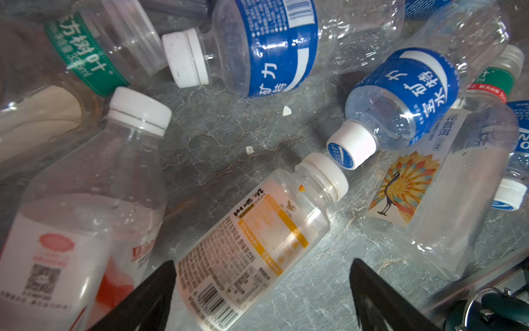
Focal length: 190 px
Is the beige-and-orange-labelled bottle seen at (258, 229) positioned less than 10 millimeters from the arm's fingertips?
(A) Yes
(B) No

B

